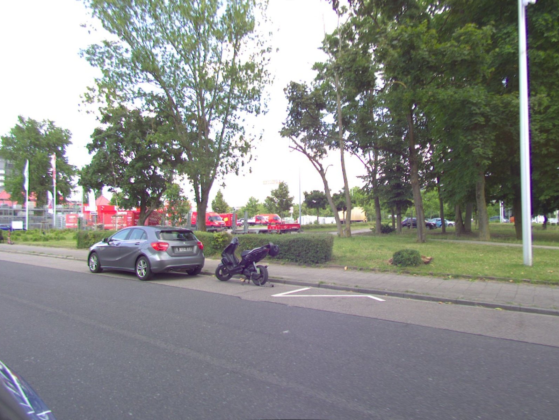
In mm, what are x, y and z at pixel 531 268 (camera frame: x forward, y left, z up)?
(8565, -6353, -1446)

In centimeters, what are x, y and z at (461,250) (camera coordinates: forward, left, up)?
(1386, -739, -161)

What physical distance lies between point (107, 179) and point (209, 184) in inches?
377

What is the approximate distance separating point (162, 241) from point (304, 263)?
436 centimetres

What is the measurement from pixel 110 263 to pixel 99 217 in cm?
4363

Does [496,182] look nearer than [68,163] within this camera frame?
Yes

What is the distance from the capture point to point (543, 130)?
1651cm

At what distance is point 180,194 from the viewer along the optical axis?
2228 centimetres

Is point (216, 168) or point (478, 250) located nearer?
point (478, 250)

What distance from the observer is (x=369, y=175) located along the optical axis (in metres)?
28.3

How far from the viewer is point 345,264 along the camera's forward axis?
10448 millimetres

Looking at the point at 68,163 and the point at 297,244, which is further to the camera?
the point at 68,163

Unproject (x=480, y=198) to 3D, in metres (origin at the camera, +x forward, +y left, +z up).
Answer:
(17.54, -10.32, 0.56)

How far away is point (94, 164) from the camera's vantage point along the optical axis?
2697 cm

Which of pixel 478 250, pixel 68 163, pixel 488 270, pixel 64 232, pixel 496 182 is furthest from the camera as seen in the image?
pixel 68 163

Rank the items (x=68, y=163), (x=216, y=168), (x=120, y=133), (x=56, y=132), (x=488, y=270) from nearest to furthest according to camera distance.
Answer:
(x=488, y=270) → (x=216, y=168) → (x=120, y=133) → (x=56, y=132) → (x=68, y=163)

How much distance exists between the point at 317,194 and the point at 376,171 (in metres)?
22.2

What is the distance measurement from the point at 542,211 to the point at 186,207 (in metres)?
40.5

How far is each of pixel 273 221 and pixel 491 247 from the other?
61803mm

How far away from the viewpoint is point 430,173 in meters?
30.9

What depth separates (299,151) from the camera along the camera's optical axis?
2429cm

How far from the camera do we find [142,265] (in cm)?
927

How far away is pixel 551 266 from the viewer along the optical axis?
8.89 metres
